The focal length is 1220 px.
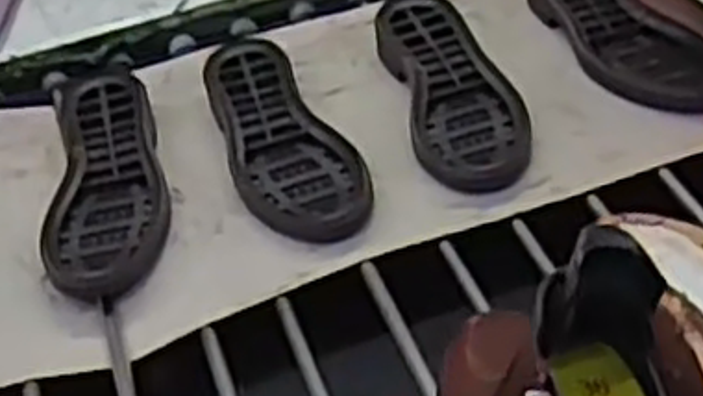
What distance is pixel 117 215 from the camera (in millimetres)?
917

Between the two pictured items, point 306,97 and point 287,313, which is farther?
point 306,97

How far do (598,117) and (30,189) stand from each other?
1.482ft

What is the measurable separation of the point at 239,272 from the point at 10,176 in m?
0.243

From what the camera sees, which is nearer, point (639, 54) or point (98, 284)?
point (98, 284)

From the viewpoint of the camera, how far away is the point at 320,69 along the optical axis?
105.1 cm

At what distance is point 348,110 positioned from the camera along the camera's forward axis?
38.98 inches

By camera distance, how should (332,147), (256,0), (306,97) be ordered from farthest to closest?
(256,0), (306,97), (332,147)

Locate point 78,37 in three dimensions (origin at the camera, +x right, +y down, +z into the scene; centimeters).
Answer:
(-24.7, -14.5, 110.6)

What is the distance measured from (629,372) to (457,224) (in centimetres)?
43.3

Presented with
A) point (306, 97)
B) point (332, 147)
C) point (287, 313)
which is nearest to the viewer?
point (287, 313)

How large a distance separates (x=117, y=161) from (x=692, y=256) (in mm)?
458

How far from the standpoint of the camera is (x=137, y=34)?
1106mm

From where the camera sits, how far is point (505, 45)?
1.048 metres

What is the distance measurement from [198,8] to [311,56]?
126 mm

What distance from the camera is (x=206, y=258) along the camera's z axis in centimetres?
88.2

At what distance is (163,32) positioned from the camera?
1112 millimetres

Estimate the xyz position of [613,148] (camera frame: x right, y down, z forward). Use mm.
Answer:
(194, -36, 900)

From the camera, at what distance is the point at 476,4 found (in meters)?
1.118

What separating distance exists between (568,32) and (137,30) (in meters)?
0.385

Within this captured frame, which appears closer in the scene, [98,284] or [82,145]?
[98,284]

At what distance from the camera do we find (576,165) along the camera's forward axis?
2.914 ft

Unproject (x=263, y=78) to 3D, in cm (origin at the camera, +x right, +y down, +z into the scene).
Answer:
(-7.2, -9.7, 99.5)
